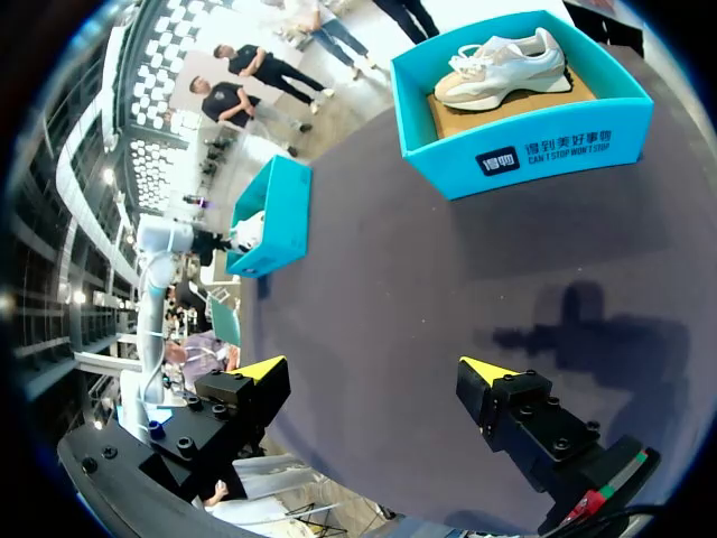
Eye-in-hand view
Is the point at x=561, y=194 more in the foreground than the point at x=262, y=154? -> yes
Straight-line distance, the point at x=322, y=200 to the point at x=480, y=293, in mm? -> 485 millimetres
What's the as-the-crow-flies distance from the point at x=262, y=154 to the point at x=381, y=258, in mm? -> 4185 millimetres
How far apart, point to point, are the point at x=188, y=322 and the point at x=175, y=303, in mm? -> 1119 millimetres
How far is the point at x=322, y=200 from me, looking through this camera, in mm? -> 622 millimetres
